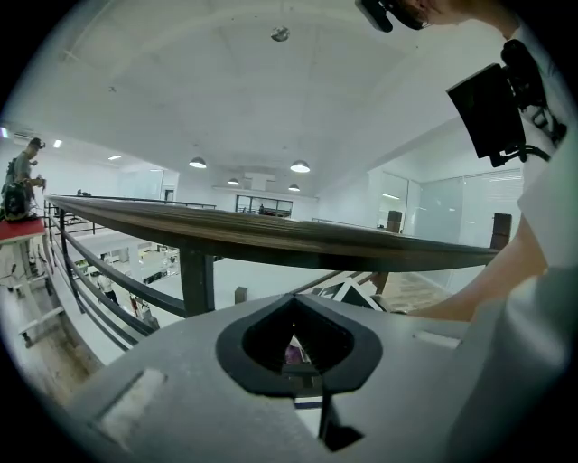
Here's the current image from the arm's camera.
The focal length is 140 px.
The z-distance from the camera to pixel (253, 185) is 559cm.
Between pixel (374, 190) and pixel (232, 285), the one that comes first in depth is pixel (232, 285).
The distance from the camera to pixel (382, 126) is 162cm.
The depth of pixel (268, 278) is 175cm.
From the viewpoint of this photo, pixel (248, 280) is 175cm away.
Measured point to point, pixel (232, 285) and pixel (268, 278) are 54cm apart.
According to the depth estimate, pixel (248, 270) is 175cm from the camera.
